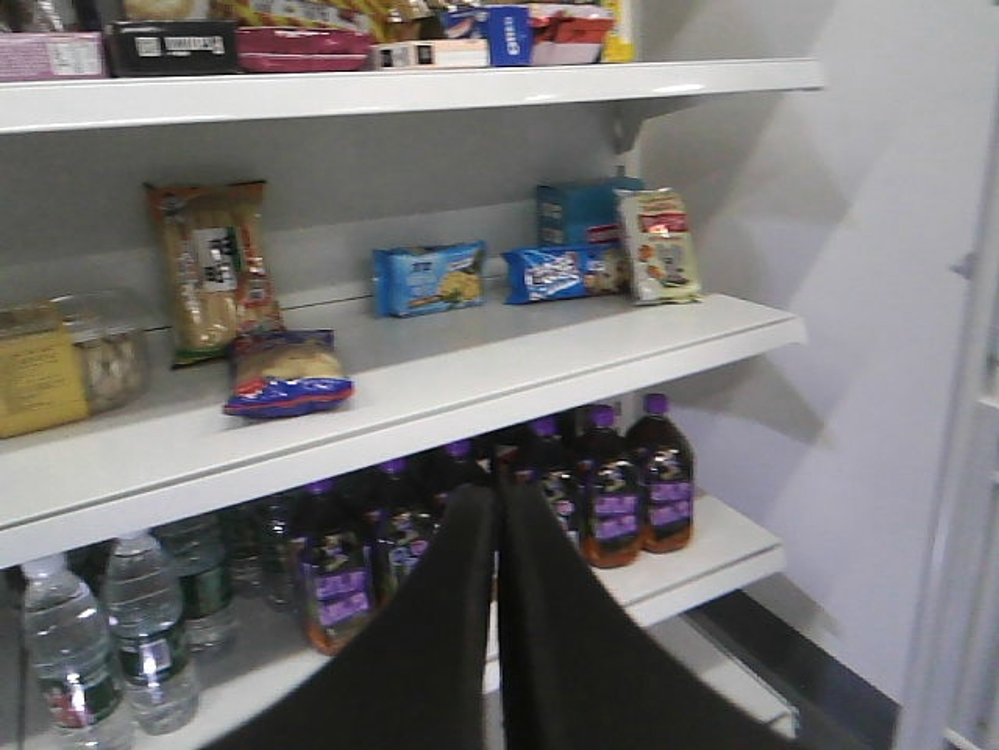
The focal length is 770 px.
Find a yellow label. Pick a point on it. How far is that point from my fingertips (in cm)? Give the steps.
Where the fingertips would meet: at (496, 546), depth ≈ 12.0 cm
Yellow label: at (42, 394), depth ≈ 69.9 cm
Ahead = object depth - fingertip depth = 69.9 - 12.0 = 57.9 cm
Right of the fingertips ≈ -40.5 cm
Down from the fingertips ≈ 0.6 cm
Total distance = sqrt(ahead^2 + right^2 + down^2) = sqrt(57.9^2 + (-40.5)^2 + 0.6^2) = 70.7 cm
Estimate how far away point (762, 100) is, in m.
1.163
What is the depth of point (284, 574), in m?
0.926
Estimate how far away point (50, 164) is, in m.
0.841
